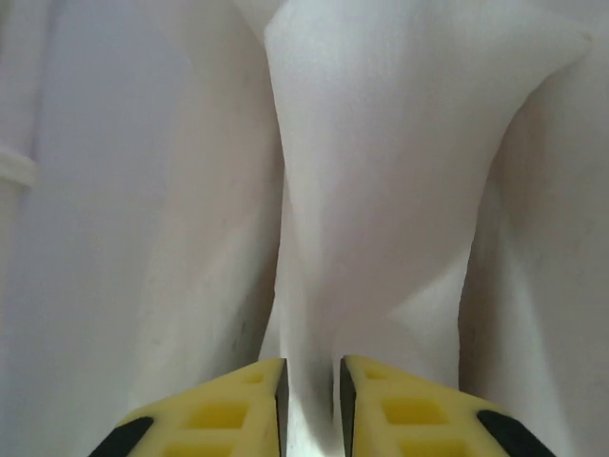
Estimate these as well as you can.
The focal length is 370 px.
What's the range from the camera to the spot at <257, 419>?
About 0.063 meters from the camera.
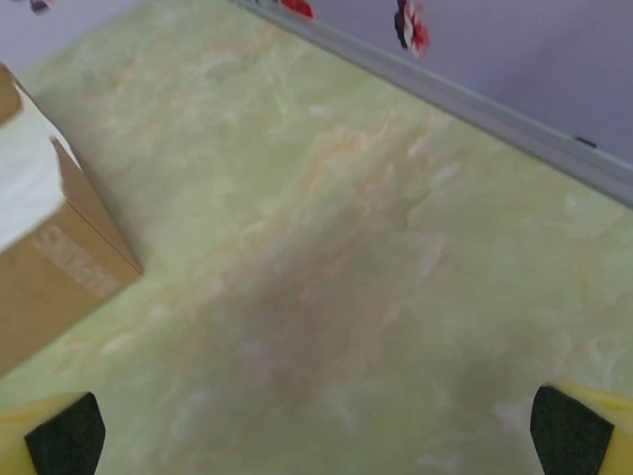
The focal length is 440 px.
What's the range from the camera to the spot at <235, 236>?
About 0.225 meters from the camera.
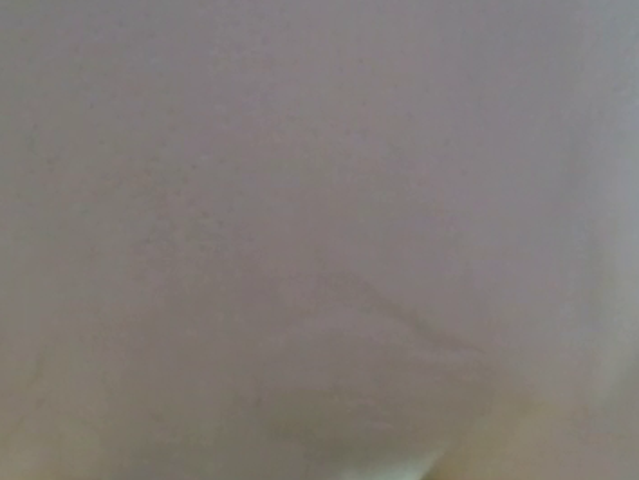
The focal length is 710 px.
What's the range from the camera to the spot at <145, 249>?
About 0.081 meters from the camera.
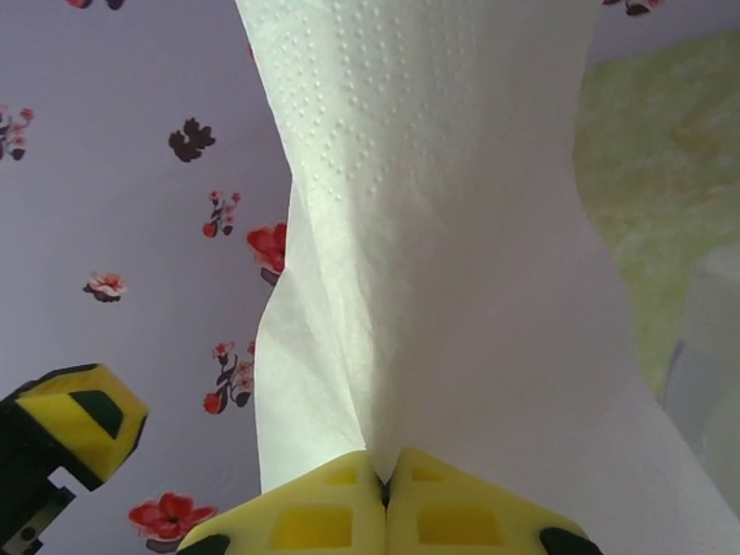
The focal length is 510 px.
What's the range from the camera to the spot at <202, 339>?
About 0.681 meters from the camera.
